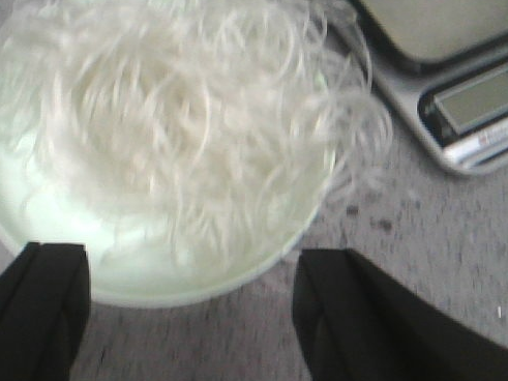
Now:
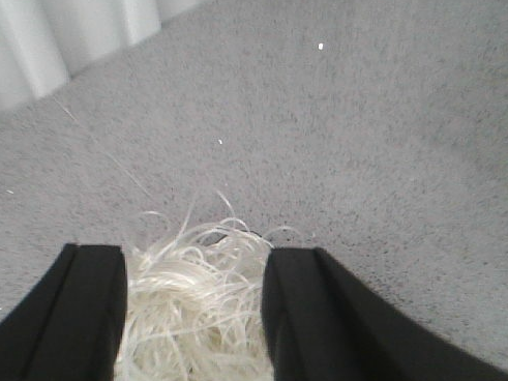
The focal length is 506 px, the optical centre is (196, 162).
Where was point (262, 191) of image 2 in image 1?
out of view
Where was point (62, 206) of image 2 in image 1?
out of view
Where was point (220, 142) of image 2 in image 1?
out of view
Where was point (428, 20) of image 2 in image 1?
out of view
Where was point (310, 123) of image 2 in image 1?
out of view
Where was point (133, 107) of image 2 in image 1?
out of view
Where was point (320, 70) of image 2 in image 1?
out of view
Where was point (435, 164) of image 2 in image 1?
out of view
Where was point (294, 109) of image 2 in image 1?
out of view
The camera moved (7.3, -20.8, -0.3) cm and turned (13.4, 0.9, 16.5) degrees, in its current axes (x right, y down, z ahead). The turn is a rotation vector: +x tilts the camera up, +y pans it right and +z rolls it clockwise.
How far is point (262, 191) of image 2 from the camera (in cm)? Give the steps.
In image 1: out of view, so can't triangulate
Depth by eye ≈ 46.1 cm
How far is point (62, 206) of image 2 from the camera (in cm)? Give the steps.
In image 1: out of view, so can't triangulate
Depth by eye ≈ 47.2 cm
